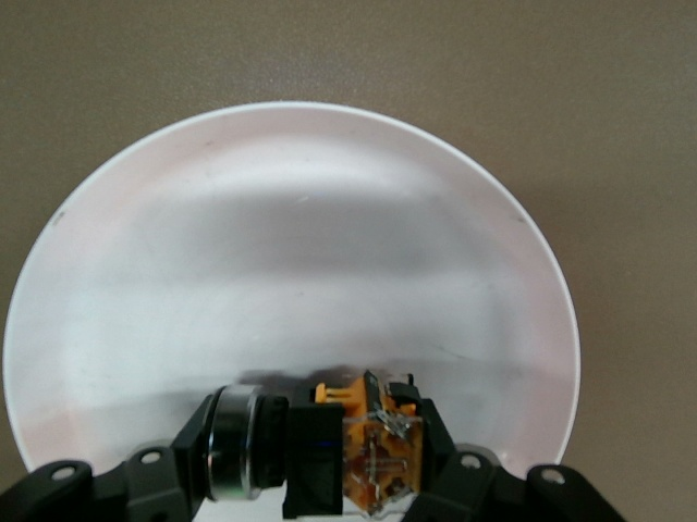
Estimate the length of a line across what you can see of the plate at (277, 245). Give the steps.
Real size ≈ 16.8 cm
Opposite edges: (16, 285), (566, 289)
Apparent size = √((566 - 16)² + (289 - 285)²) = 550 px
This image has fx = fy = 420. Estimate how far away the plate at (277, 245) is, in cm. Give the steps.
Depth = focal length · real size / apparent size = 420 · 16.8 / 550 = 12.8 cm
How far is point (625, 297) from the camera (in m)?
0.153
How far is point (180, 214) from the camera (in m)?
0.134
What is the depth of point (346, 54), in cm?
13.2
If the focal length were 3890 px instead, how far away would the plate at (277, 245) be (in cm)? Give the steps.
Depth = focal length · real size / apparent size = 3890 · 16.8 / 550 = 118.8 cm
